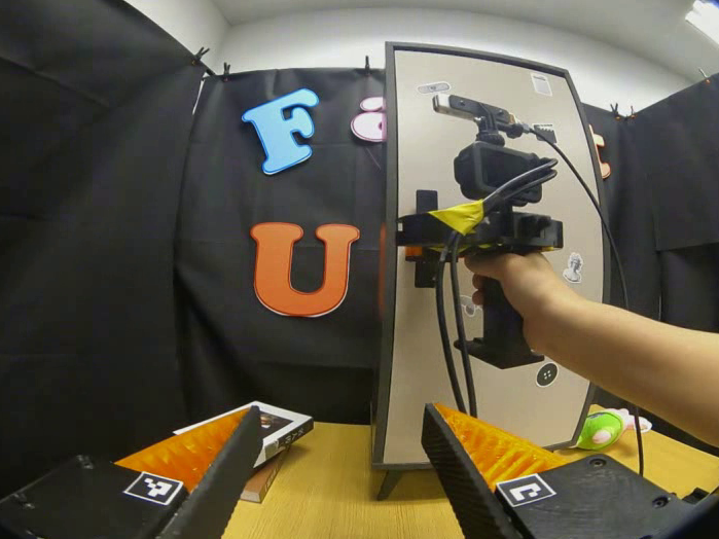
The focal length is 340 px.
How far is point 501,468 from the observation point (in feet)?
0.29

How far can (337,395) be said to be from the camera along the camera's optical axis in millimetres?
837

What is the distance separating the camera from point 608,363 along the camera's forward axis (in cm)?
17.6

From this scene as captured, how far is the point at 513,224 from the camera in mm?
261

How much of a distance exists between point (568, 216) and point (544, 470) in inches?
19.31

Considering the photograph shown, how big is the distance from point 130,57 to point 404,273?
108.4 cm

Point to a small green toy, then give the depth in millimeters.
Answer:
[603, 430], 493 millimeters

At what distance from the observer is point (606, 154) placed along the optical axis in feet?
3.21

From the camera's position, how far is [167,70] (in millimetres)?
751

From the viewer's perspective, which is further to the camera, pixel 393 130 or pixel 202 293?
pixel 202 293

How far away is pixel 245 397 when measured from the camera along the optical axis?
862 millimetres

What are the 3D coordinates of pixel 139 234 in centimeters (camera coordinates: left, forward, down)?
(58.9, 73.7, -10.7)

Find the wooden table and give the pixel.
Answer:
(356,520)

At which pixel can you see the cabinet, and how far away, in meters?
[414, 360], 0.442 meters

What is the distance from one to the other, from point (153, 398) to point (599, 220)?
1.14 m

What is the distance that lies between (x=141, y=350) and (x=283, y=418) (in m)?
0.45

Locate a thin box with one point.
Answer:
[268, 428]

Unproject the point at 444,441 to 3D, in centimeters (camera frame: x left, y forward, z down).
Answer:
(-3.6, 11.8, 8.2)

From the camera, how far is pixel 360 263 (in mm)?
893

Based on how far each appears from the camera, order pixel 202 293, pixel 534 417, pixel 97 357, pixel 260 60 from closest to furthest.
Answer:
pixel 534 417
pixel 97 357
pixel 202 293
pixel 260 60

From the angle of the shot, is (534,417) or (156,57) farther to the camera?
(156,57)
